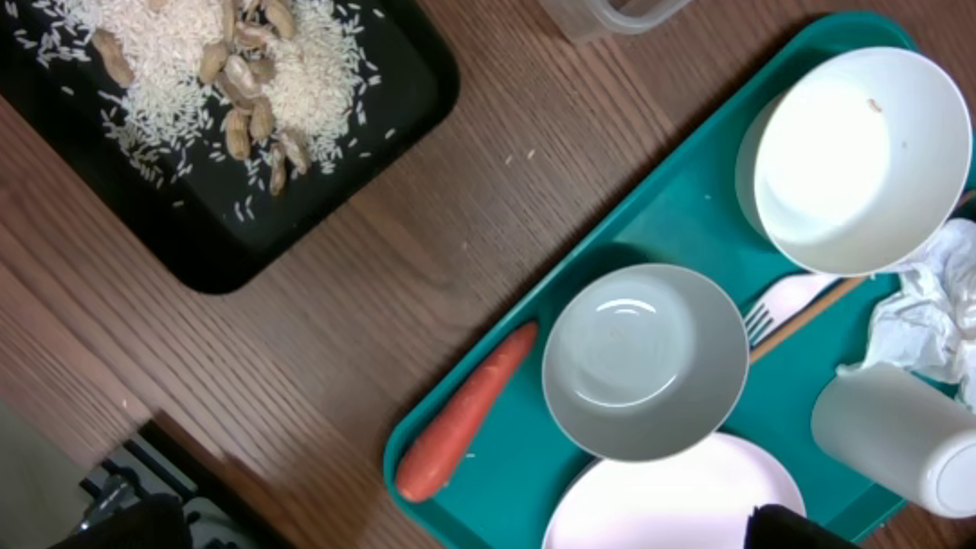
Along the gripper's forward direction, how far do the fingertips have left to the black tray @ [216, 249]? Measure in centimetres. Round it. Spell it out.
twenty-six centimetres
Left or right: which way must the jaws travel to line up with the carrot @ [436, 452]?
left
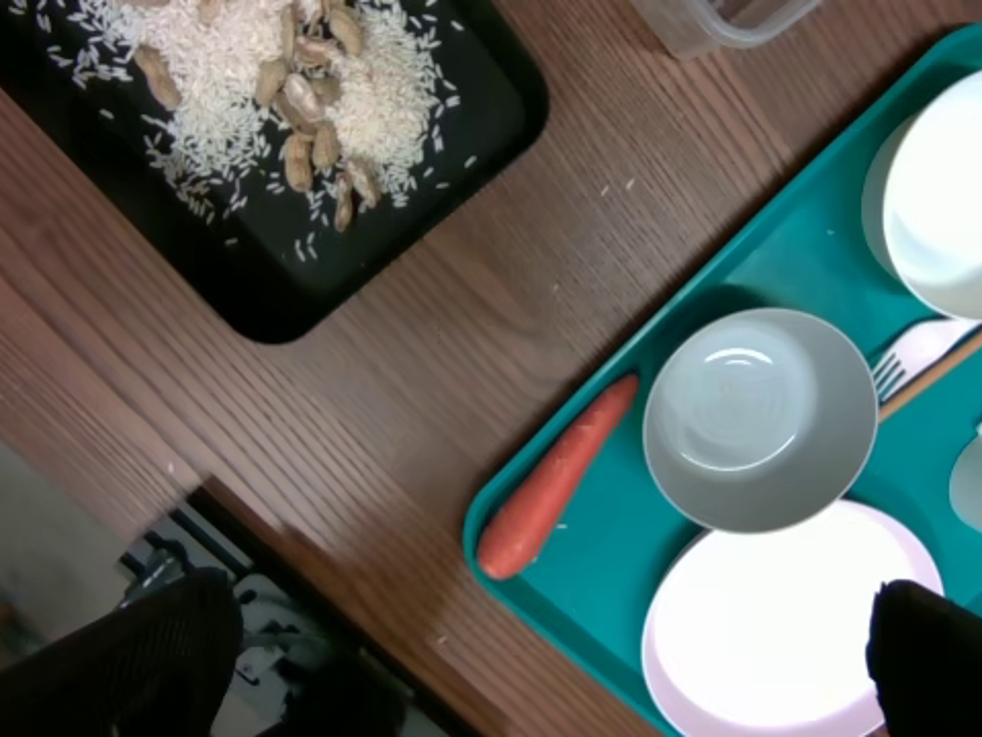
Along the gripper's forward direction, how far do the fingertips have left to the black tray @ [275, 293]? Measure in centimetres. Round it. Spell it out.
twenty-six centimetres
Left or right: which way must the jaws travel to line up with the carrot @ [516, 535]?
left
